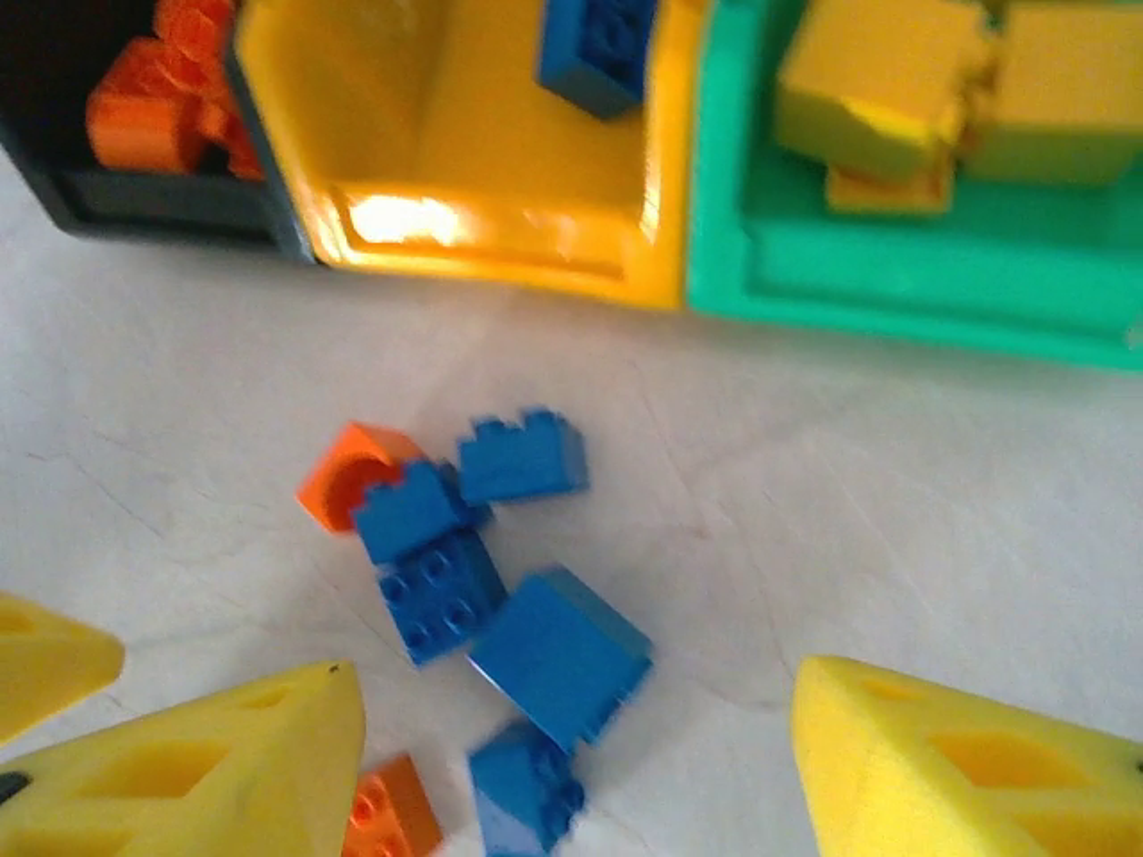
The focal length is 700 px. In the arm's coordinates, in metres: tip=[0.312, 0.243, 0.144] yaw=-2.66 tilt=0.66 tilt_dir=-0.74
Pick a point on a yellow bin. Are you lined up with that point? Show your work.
Yellow bin: at (465, 161)
Going straight down, the gripper lands at: (680, 607)
Error right in the image ~ -0.069 m
Error up in the image ~ 0.153 m
Image right, in the arm's axes = (cos(yaw), sin(yaw)) = (cos(-2.66), sin(-2.66)) = (-0.886, -0.463)
Image up, in the arm's axes = (-sin(yaw), cos(yaw)) = (0.463, -0.886)
Move = error right * image right + error up * image up = -0.069 * (-0.886, -0.463) + 0.153 * (0.463, -0.886) = (0.132, -0.104) m
Goal = tip + move = (0.312, 0.243) + (0.132, -0.104) = (0.444, 0.139) m
Length of the move = sqrt(0.132**2 + (-0.104)**2) = 0.168 m
Lined up (within 0.02 m)? 0.168 >= 0.02, so no
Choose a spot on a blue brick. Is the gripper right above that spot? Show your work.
Blue brick: at (599, 45)
Going straight down, the gripper lands at: (680, 607)
Error right in the image ~ -0.014 m
Error up in the image ~ 0.166 m
Image right, in the arm's axes = (cos(yaw), sin(yaw)) = (cos(-2.66), sin(-2.66)) = (-0.886, -0.463)
Image up, in the arm's axes = (-sin(yaw), cos(yaw)) = (0.463, -0.886)
Move = error right * image right + error up * image up = -0.014 * (-0.886, -0.463) + 0.166 * (0.463, -0.886) = (0.089, -0.141) m
Goal = tip + move = (0.312, 0.243) + (0.089, -0.141) = (0.401, 0.102) m
Length of the move = sqrt(0.089**2 + (-0.141)**2) = 0.167 m
Lined up (within 0.02 m)? 0.167 >= 0.02, so no
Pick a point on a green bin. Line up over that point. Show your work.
Green bin: at (929, 268)
Going straight down, the gripper lands at: (680, 607)
Error right in the image ~ 0.067 m
Error up in the image ~ 0.083 m
Image right, in the arm's axes = (cos(yaw), sin(yaw)) = (cos(-2.66), sin(-2.66)) = (-0.886, -0.463)
Image up, in the arm's axes = (-sin(yaw), cos(yaw)) = (0.463, -0.886)
Move = error right * image right + error up * image up = 0.067 * (-0.886, -0.463) + 0.083 * (0.463, -0.886) = (-0.021, -0.105) m
Goal = tip + move = (0.312, 0.243) + (-0.021, -0.105) = (0.291, 0.138) m
Length of the move = sqrt((-0.021)**2 + (-0.105)**2) = 0.107 m
Lined up to begin with (within 0.02 m)? 0.107 >= 0.02, so no
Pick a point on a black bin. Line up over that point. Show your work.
Black bin: at (108, 197)
Going straight down, the gripper lands at: (680, 607)
Error right in the image ~ -0.195 m
Error up in the image ~ 0.143 m
Image right, in the arm's axes = (cos(yaw), sin(yaw)) = (cos(-2.66), sin(-2.66)) = (-0.886, -0.463)
Image up, in the arm's axes = (-sin(yaw), cos(yaw)) = (0.463, -0.886)
Move = error right * image right + error up * image up = -0.195 * (-0.886, -0.463) + 0.143 * (0.463, -0.886) = (0.239, -0.036) m
Goal = tip + move = (0.312, 0.243) + (0.239, -0.036) = (0.551, 0.207) m
Length of the move = sqrt(0.239**2 + (-0.036)**2) = 0.242 m
Lined up to begin with (within 0.02 m)? 0.242 >= 0.02, so no
